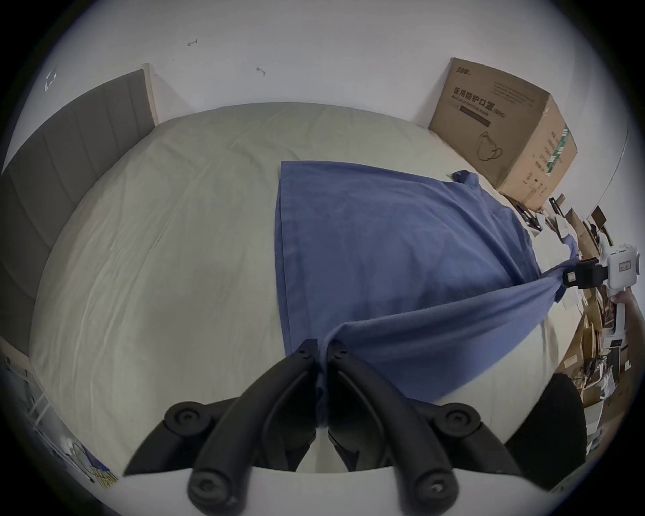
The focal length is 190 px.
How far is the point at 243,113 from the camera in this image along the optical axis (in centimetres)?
54.7

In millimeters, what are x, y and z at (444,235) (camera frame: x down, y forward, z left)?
(-35, 247, -182)

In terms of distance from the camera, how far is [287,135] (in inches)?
16.29

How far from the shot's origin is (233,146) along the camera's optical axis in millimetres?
365

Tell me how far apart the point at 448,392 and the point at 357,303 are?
0.139 meters

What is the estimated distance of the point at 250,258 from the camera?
0.208 metres

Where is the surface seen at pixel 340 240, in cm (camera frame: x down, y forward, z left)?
(-2.3, 23.5, -2.2)

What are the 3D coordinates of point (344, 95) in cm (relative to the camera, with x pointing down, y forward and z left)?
(-79.0, 69.9, -10.2)

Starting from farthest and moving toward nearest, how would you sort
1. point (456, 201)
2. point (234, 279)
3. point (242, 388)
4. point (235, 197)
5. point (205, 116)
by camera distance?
point (205, 116) → point (456, 201) → point (235, 197) → point (234, 279) → point (242, 388)

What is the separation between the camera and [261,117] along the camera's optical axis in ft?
1.674

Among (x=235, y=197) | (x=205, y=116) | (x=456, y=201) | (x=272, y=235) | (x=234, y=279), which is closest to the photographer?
(x=234, y=279)

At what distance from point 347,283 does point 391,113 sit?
1037 mm

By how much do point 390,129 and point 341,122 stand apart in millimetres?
199

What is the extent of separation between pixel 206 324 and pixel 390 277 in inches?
8.05

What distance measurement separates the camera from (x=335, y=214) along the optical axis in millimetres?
259

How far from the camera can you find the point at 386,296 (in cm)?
19.5

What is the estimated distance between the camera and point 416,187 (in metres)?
0.324

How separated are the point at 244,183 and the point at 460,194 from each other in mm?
425

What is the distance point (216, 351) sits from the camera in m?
0.149

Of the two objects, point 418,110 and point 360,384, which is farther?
point 418,110

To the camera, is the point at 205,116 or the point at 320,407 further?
the point at 205,116

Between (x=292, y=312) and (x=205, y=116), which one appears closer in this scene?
(x=292, y=312)

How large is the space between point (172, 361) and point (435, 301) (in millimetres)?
283
